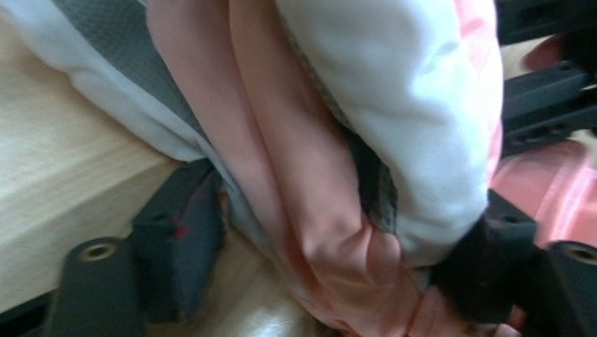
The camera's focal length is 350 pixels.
1. Camera distance of point column 324, row 118?
1) 2.8in
2) 6.1in
3) 4.1in
4) 1.9in
1
2. please estimate depth for point column 275, row 192
1) 2.2in
2) 3.3in
2
3. If I'm looking through this camera, how far away is point column 304, row 296?
1) 3.6in
2) 2.5in
1
4. distance from camera to point column 141, row 256?
1) 1.5in
2) 0.4in
3) 2.6in
4) 0.8in
3
5. What's the camera's distance to point column 262, row 301?
1) 2.0in
2) 4.2in
2
